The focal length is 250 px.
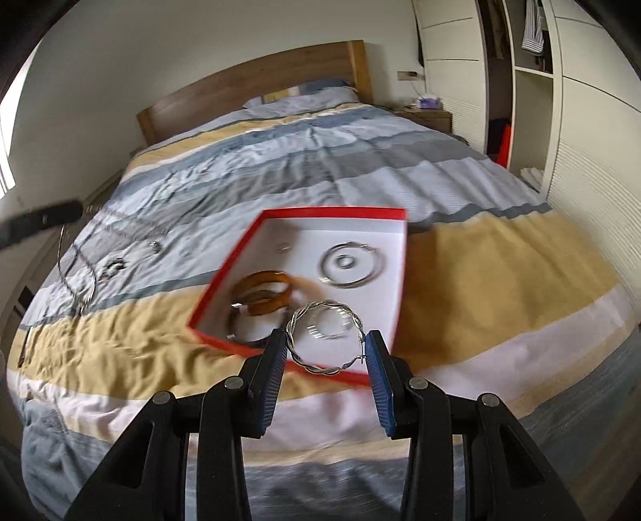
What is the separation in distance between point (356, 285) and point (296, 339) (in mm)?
86

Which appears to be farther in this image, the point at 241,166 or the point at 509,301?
the point at 241,166

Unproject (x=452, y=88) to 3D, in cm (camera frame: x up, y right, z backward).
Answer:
(124.2, 84.8, -115.3)

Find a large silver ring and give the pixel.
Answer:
[350, 265]

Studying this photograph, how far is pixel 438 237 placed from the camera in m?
0.27

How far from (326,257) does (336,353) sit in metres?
0.13

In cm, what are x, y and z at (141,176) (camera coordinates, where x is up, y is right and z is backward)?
(56.5, -107.9, -106.1)

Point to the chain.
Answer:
(76, 281)

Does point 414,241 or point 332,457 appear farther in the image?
point 414,241

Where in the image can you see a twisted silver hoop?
(325, 339)

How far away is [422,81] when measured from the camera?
1413 mm

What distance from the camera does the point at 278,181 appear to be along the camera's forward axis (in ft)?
1.61

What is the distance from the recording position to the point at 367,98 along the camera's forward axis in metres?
1.45

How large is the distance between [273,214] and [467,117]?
1.56 m

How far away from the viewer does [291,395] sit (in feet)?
0.61

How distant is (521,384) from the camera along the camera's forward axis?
136 millimetres

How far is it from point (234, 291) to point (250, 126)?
1.31 metres

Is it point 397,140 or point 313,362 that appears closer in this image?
point 313,362

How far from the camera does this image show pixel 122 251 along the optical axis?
1.481 feet

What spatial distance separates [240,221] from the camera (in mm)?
407
